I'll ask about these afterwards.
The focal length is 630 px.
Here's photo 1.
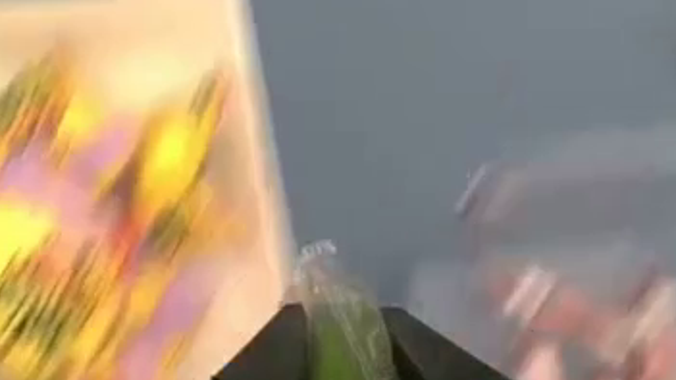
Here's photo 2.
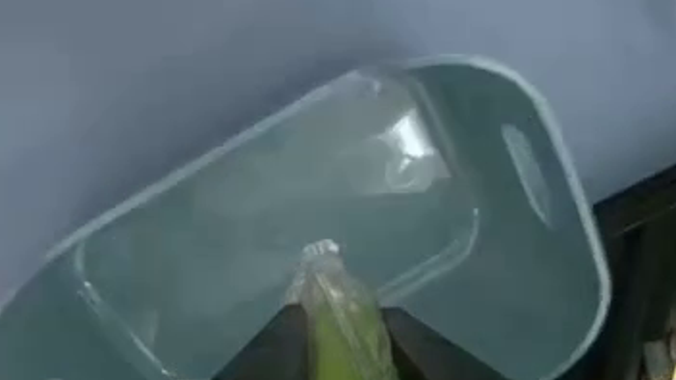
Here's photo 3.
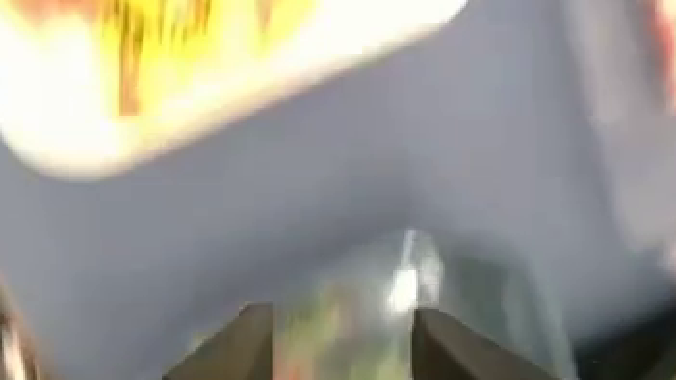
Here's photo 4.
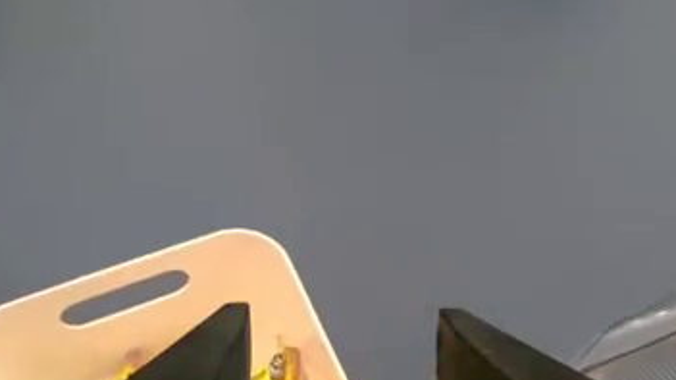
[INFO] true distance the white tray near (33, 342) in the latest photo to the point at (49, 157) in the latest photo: 0.173 m
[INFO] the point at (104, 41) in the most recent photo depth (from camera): 0.467 m
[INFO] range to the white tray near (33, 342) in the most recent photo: 0.256 m
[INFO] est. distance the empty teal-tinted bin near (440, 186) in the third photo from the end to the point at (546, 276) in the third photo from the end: 0.045 m
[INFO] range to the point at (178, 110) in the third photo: 0.161 m
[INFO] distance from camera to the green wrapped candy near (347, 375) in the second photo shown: 0.098 m
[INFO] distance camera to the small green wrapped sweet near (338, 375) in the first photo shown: 0.094 m
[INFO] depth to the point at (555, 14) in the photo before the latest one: 0.265 m
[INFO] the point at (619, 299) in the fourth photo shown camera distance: 0.346 m
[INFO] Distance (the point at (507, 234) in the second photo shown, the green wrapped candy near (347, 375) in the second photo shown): 0.118 m
